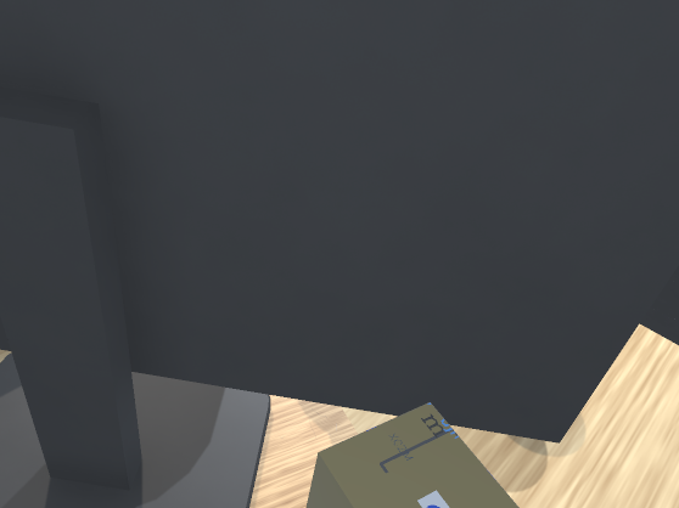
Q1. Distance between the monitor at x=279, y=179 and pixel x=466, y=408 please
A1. 0.185 m

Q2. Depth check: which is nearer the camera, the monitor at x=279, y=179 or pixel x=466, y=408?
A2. The monitor at x=279, y=179

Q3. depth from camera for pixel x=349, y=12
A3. 0.223 m

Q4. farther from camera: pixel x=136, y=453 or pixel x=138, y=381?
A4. Pixel x=138, y=381

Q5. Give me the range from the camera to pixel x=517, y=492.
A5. 0.451 m

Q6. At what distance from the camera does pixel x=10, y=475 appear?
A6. 0.390 m

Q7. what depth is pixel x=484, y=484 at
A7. 0.250 m

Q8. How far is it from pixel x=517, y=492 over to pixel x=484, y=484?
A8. 0.232 m

